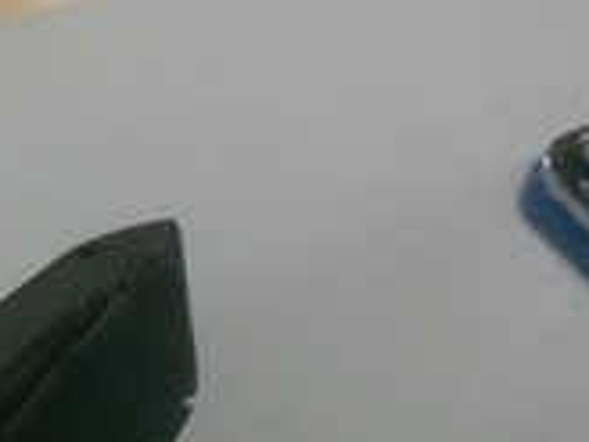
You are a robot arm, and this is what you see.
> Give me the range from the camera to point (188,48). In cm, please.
Roughly 28.2 cm from the viewpoint.
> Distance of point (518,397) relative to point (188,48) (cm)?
Just about 17.3 cm.
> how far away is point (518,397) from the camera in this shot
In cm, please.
16.8 cm.
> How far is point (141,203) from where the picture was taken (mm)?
About 226 mm.
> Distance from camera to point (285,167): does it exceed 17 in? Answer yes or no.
No
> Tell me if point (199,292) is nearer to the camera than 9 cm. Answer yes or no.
No
